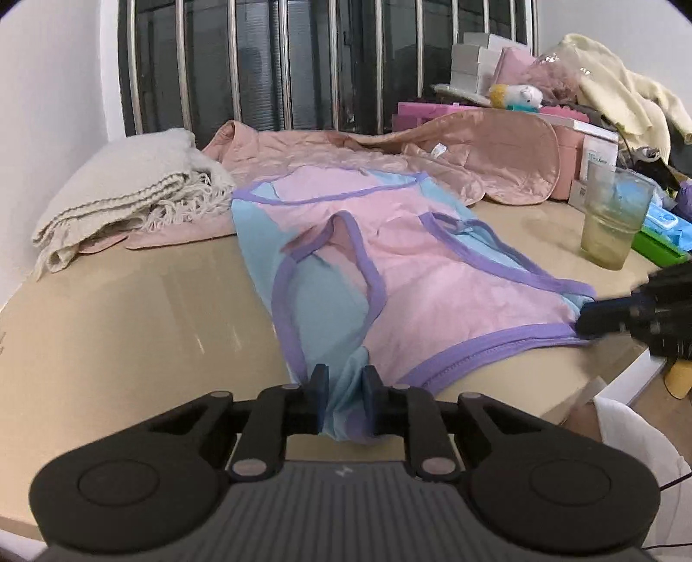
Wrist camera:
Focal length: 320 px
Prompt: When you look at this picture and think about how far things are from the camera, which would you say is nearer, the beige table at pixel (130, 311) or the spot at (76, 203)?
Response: beige table at pixel (130, 311)

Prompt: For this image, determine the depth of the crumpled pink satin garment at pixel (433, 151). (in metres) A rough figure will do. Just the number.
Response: 0.55

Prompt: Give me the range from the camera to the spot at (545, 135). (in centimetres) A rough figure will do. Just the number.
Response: 41

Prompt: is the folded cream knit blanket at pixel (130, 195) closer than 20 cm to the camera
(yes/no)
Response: no

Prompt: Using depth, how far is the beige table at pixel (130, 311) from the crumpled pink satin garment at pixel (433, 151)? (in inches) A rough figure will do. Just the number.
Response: 22

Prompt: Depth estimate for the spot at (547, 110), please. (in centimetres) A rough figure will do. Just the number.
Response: 44

